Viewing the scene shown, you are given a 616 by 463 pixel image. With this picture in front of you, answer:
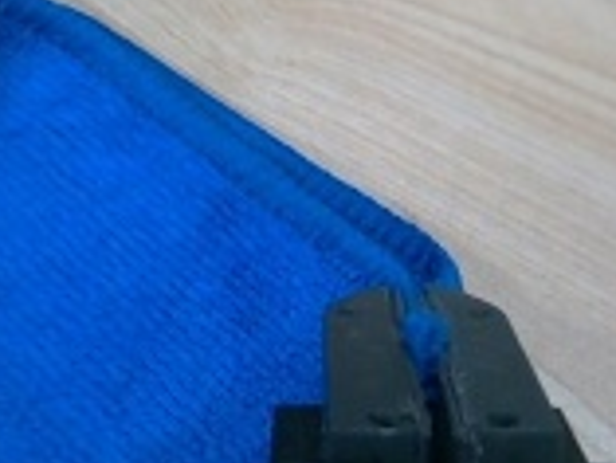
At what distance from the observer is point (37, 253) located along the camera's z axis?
0.121 metres

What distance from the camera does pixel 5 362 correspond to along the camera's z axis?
0.356 ft

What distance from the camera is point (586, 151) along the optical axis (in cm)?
13.7

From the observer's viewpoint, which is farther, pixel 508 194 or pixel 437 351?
pixel 508 194

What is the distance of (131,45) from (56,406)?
7.5cm

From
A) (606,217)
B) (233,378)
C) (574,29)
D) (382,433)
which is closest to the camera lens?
(382,433)

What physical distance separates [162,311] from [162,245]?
1.2 cm

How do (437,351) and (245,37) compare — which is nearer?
(437,351)

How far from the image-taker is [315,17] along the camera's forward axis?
160mm

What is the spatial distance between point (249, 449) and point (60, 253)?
0.043 meters

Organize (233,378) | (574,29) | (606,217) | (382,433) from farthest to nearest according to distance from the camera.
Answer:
(574,29), (606,217), (233,378), (382,433)

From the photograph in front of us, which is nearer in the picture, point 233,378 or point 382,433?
point 382,433

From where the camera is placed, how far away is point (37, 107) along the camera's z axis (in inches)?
5.57

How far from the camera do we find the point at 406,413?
76mm

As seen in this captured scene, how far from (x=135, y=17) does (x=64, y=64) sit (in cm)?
2.3

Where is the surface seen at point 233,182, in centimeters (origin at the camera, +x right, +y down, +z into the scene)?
(-1.1, -0.7, 12.6)

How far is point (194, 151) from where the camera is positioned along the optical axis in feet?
0.431

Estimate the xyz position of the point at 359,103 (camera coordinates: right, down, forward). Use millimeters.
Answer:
(9, -22, 148)

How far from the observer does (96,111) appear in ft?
0.459

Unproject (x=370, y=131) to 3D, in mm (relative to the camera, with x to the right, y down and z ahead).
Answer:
(11, -17, 145)

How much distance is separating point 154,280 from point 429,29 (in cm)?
7.2

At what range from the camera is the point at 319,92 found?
0.494 ft

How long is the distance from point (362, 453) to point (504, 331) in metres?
0.025
